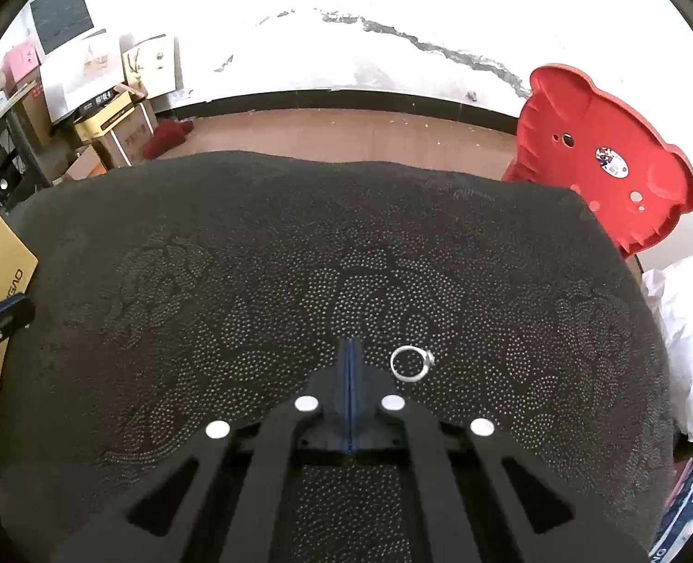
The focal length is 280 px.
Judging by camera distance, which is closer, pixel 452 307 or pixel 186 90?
pixel 452 307

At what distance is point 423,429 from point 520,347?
0.359 ft

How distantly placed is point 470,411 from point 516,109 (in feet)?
4.83

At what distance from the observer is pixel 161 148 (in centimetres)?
107.7

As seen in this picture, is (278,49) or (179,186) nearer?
(179,186)

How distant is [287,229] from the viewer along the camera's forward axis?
7.41 inches

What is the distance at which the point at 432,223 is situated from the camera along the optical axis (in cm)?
19.1

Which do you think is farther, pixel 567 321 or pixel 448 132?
pixel 448 132

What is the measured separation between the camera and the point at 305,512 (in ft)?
0.33

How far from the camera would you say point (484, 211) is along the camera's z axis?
199 millimetres

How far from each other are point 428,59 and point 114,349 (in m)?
1.38

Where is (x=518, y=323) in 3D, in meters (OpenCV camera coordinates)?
(0.105, 0.026, 0.149)

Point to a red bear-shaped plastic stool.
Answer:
(601,157)

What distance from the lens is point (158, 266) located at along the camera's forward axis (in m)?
0.17

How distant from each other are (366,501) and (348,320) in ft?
0.32

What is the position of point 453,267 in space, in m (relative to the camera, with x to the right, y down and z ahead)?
(0.068, -0.009, 0.171)

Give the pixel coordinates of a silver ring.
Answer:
(411, 362)

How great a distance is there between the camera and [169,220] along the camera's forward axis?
0.653 ft

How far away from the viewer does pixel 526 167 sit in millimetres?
426
